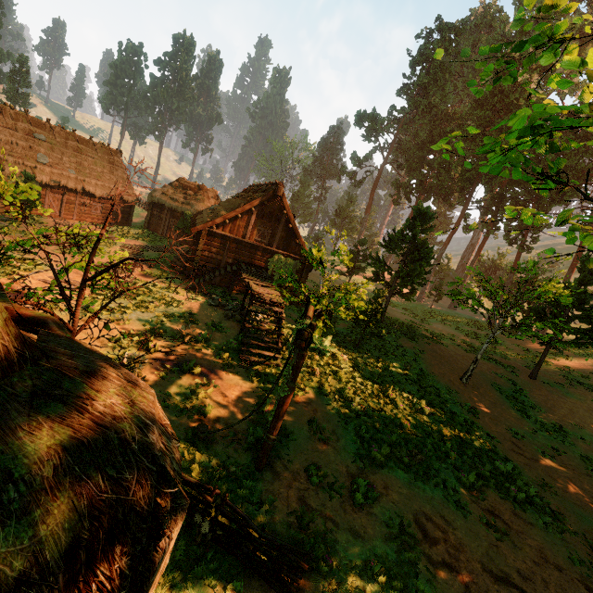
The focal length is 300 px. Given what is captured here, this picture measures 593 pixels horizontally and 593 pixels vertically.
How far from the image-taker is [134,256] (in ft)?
68.6

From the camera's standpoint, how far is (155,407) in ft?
6.70

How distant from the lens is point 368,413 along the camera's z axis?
1078cm

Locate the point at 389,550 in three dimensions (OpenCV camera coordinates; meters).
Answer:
(2.00, 5.47, 6.37)

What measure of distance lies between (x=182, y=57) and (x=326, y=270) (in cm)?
6345

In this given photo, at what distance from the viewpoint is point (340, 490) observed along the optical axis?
23.9ft

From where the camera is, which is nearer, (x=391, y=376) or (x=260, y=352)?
(x=260, y=352)

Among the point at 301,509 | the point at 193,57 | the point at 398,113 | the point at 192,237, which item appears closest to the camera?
the point at 301,509

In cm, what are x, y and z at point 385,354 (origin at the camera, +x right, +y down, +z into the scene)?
(507, 329, 1683)

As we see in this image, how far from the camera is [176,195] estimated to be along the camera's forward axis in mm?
31453

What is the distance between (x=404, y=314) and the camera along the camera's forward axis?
1286 inches

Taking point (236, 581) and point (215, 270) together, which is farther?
point (215, 270)

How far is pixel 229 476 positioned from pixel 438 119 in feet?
153

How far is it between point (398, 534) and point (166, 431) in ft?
23.5

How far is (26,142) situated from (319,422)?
3288cm

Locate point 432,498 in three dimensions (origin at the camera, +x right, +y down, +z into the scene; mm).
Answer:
(3659, 5432, 7992)

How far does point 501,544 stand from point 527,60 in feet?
33.9

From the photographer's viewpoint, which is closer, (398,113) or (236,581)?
(236,581)

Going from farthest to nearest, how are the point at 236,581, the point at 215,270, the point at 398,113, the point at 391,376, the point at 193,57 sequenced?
the point at 193,57 > the point at 398,113 > the point at 215,270 > the point at 391,376 > the point at 236,581

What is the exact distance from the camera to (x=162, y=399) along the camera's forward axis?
8.40m

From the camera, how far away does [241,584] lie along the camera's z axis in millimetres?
5129

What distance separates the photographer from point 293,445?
8.33 m

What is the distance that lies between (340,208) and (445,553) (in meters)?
52.3
